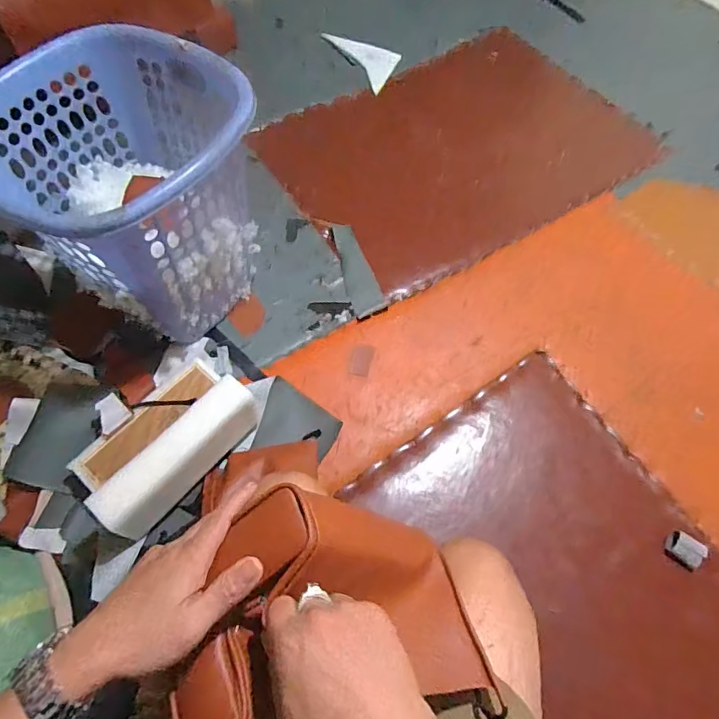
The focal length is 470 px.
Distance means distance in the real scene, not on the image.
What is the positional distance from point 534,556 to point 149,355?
2.676 feet

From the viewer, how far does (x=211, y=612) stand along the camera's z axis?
349mm

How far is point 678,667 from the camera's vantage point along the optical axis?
2.413ft

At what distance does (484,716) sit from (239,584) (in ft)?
0.960

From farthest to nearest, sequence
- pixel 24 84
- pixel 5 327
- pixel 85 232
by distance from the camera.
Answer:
pixel 5 327, pixel 24 84, pixel 85 232

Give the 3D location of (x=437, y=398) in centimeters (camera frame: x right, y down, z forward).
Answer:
(15.0, 7.3, 93.4)

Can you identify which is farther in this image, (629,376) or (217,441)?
(629,376)

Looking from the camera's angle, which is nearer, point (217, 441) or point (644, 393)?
point (217, 441)

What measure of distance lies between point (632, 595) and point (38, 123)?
4.027ft

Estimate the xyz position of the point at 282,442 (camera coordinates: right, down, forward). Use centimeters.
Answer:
(-14.4, 15.0, 87.1)

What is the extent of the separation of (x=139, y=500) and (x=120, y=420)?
0.162 meters

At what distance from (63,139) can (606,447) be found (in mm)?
1115

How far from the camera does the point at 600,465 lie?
86.1cm

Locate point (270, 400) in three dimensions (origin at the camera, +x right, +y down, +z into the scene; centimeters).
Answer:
(-17.3, 7.6, 90.3)

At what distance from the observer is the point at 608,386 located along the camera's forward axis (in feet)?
3.154

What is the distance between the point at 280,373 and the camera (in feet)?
3.087

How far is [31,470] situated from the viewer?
2.547 ft

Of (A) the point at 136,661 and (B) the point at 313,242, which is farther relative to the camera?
(B) the point at 313,242

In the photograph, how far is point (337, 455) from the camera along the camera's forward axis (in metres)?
0.871

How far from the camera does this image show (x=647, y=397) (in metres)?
0.943

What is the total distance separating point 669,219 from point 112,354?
1358 millimetres

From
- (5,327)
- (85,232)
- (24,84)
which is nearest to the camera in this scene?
(85,232)

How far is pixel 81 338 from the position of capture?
1.068 m
